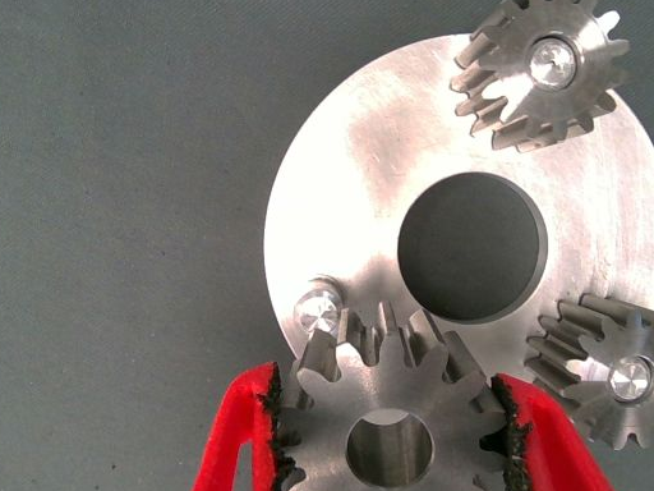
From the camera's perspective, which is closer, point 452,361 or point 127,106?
point 452,361

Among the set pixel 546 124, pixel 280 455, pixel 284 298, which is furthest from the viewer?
pixel 284 298

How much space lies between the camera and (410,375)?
0.08 metres

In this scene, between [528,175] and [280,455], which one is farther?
[528,175]

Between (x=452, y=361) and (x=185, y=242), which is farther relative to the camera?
(x=185, y=242)

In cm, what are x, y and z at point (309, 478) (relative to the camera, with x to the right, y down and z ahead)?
(-0.3, 4.1, 8.5)

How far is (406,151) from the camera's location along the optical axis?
153 millimetres

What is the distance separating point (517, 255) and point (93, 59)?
0.489 ft

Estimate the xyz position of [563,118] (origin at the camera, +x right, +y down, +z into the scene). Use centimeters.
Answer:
(6.2, -3.3, 13.0)

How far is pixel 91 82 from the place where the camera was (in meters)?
0.16

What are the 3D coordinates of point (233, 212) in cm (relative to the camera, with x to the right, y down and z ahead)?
(-3.0, -1.0, 16.1)

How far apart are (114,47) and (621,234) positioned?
17.0 cm

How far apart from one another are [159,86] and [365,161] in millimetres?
69

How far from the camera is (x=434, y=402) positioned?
0.274ft

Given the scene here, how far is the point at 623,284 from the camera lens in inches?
6.25

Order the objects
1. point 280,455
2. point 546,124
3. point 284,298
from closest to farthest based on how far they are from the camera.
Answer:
point 280,455
point 546,124
point 284,298

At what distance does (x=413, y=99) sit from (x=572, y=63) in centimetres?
4.4

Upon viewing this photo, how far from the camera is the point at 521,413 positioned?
0.08m

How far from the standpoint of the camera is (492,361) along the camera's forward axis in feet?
0.52

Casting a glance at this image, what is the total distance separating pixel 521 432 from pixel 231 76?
0.13 meters

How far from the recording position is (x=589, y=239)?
158 mm

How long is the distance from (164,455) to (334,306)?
79 millimetres

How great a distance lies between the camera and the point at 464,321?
165 millimetres
